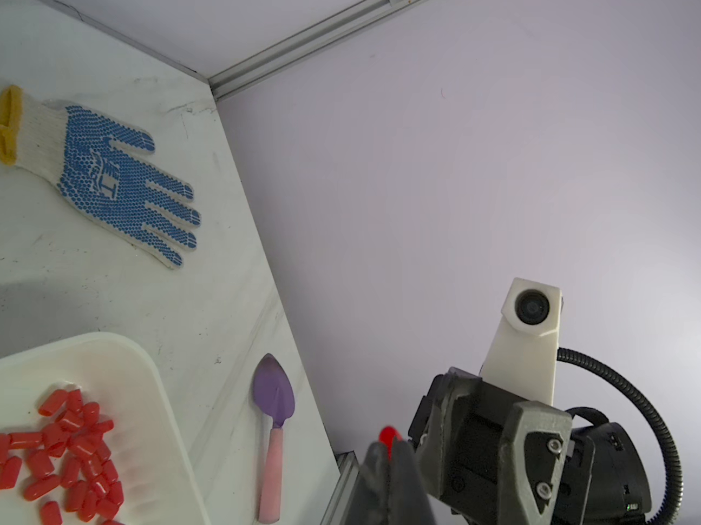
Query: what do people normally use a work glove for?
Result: it's worn to protect your hand and improve grip while working.
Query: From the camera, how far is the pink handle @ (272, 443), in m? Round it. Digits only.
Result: 0.52
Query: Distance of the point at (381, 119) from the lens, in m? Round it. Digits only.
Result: 0.65
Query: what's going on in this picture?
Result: a robot gripper with a small camera is near a white marbled table holding a work glove, a little purple and pink trowel, and a white container of small red pieces.
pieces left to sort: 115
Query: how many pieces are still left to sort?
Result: there are 115 pieces left to sort.
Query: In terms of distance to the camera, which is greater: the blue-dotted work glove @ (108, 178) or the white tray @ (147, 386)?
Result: blue-dotted work glove
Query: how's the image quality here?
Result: a bit soft, but evenly lit
